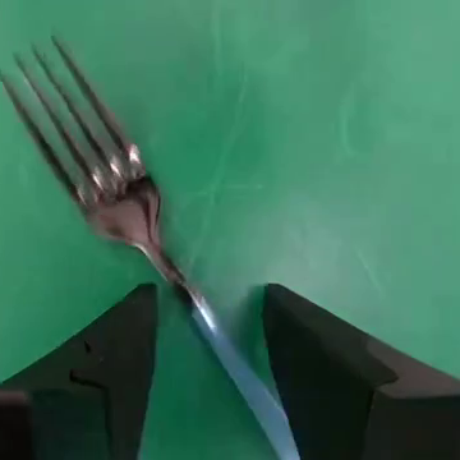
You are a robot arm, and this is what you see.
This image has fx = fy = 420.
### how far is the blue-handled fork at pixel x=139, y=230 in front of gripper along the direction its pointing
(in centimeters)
0.8

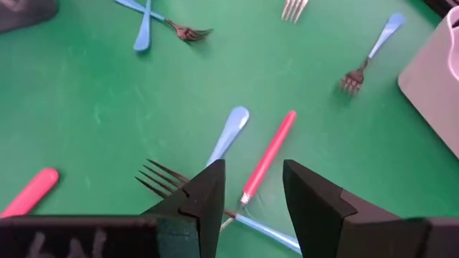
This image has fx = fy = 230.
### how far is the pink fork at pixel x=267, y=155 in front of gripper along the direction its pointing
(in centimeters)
10.6

